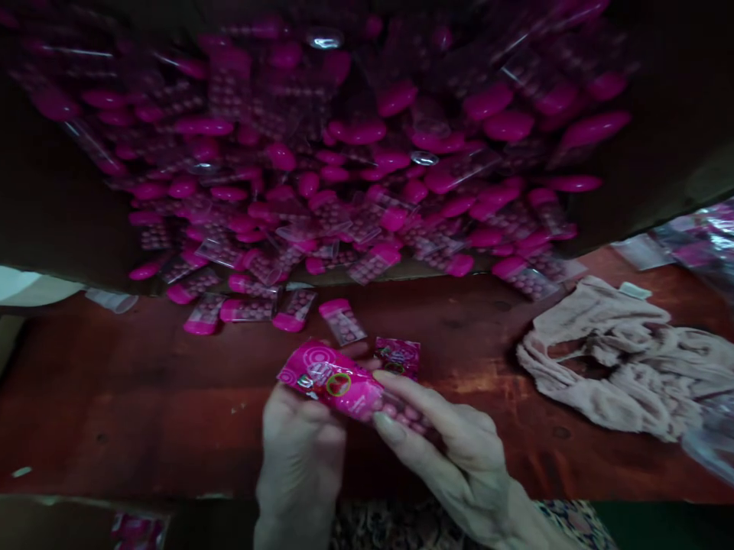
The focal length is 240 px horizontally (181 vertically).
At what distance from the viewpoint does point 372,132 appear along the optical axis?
0.253 meters

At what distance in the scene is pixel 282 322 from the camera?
0.290 metres

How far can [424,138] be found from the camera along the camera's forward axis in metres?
0.233

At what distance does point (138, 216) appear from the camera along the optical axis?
0.289 meters

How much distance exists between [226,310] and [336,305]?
0.473 feet

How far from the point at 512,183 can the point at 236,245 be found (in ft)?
1.169

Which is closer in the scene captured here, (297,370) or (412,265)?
(297,370)

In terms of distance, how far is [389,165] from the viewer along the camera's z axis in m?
0.274

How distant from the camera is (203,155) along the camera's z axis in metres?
0.227

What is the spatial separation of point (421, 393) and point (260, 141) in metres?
0.351

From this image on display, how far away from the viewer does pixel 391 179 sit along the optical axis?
300mm

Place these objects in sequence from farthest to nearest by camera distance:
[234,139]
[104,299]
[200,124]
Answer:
1. [104,299]
2. [234,139]
3. [200,124]

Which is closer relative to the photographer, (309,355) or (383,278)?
(309,355)

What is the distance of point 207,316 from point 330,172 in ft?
0.949

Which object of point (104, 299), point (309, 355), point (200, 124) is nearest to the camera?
point (309, 355)

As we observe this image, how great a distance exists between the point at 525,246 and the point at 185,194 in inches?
15.87

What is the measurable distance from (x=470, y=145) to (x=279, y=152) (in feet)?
0.679

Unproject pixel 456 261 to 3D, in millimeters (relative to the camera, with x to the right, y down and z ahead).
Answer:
(108, -22, 307)

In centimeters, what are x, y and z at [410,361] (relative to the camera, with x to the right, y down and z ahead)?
(4.8, 12.9, 27.6)

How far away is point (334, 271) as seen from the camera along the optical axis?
317 mm

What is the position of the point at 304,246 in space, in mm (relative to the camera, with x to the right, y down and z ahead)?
(-76, -46, 287)

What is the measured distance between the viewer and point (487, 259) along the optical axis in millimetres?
319
